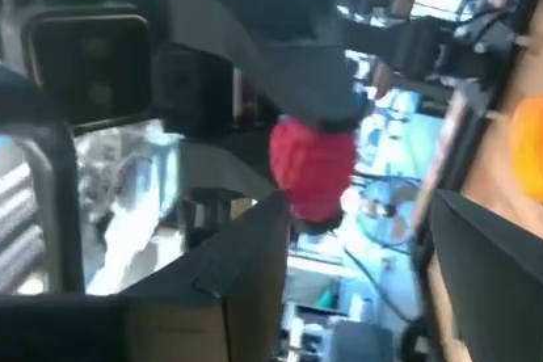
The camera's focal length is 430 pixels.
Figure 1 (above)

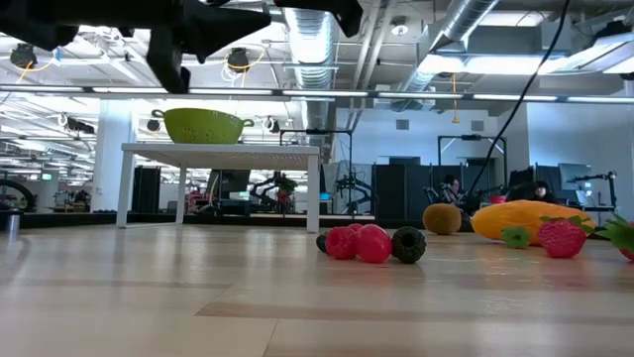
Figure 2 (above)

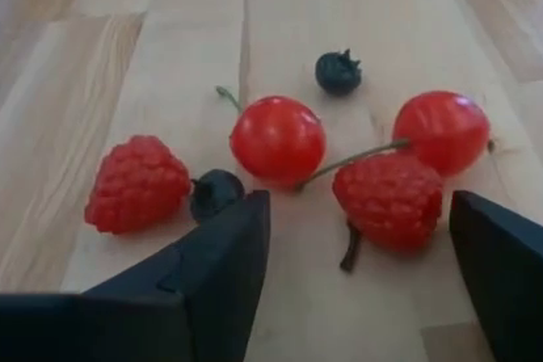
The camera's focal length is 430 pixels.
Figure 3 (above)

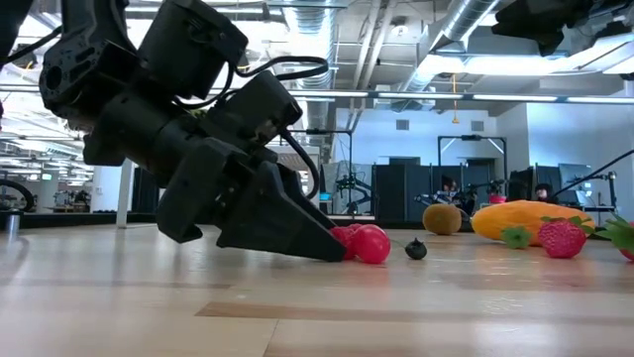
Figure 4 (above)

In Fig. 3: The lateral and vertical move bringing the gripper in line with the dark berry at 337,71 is 0.8cm left and 2.7cm up.
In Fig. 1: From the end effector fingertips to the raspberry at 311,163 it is 2.1cm.
